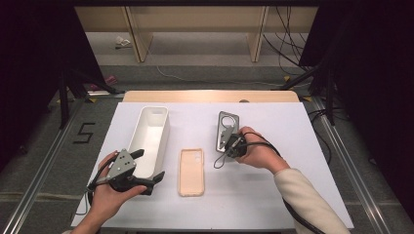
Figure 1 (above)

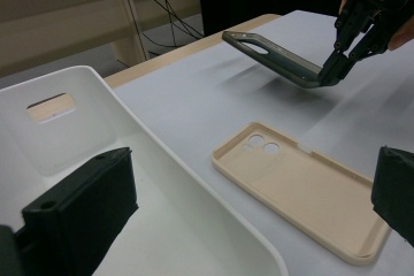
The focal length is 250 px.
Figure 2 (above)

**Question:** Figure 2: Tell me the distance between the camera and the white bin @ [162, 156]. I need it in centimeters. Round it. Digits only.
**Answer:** 17

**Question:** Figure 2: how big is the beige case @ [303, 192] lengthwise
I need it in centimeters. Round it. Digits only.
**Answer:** 17

